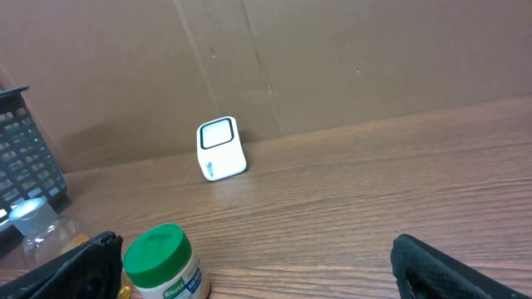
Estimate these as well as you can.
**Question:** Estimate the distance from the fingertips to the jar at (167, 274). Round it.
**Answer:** 21 cm.

